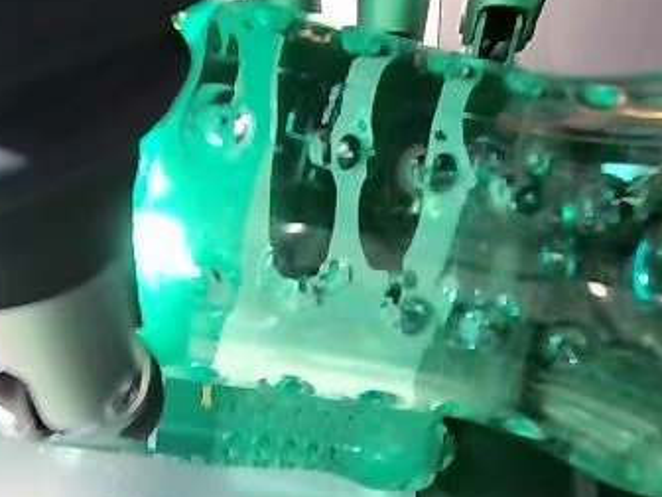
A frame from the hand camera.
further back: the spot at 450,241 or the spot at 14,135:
spot at 450,241
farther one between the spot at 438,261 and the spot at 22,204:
spot at 438,261
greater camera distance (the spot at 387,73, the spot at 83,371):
spot at 387,73
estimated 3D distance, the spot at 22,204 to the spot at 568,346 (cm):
9.2
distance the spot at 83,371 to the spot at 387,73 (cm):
7.0
